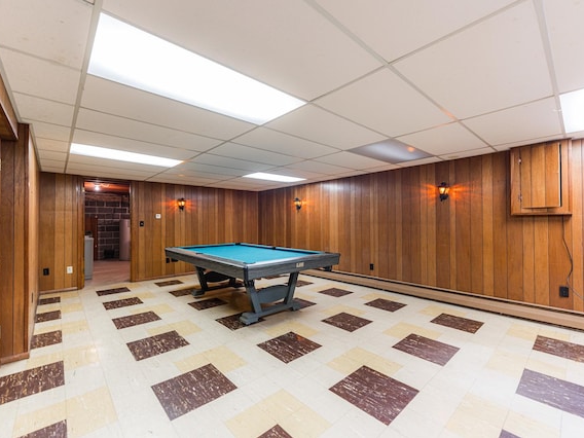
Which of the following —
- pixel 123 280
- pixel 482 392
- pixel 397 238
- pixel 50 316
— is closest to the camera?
pixel 482 392

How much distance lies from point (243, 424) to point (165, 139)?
303 cm

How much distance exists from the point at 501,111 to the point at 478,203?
2.16 meters

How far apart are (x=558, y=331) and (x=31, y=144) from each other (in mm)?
6574

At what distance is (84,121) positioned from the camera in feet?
8.91

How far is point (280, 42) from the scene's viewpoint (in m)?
1.55

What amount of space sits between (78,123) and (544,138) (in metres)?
5.34

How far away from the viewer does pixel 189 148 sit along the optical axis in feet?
12.0

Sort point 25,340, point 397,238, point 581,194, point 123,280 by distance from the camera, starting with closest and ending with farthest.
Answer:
1. point 25,340
2. point 581,194
3. point 397,238
4. point 123,280

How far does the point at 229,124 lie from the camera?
2.80 metres

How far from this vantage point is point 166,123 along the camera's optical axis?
2.78 meters

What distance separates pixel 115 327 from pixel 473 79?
15.0 ft

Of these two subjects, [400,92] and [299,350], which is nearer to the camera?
[400,92]

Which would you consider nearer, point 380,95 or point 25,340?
point 380,95

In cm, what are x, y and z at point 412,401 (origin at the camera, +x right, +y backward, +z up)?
(92, -198, -139)

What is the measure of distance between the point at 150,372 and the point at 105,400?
39cm

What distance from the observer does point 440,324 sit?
3411 millimetres

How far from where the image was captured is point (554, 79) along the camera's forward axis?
6.14 ft

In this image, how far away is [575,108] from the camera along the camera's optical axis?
2362mm

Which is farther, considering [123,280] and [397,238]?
[123,280]

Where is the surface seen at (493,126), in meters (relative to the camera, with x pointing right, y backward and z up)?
(2.21, -2.84, 1.01)

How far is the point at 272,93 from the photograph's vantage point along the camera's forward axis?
2184 millimetres

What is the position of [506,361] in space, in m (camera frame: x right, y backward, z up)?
(2.09, -2.51, -1.39)
